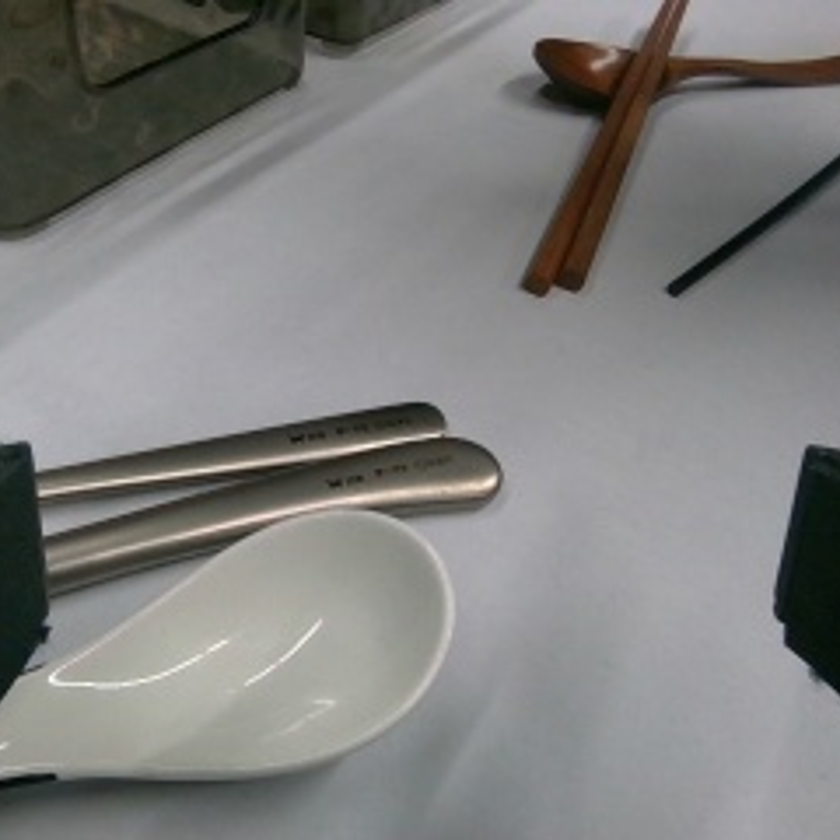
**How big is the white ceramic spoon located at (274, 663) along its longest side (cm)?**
7.2 cm

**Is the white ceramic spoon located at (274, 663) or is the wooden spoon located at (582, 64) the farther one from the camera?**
The wooden spoon

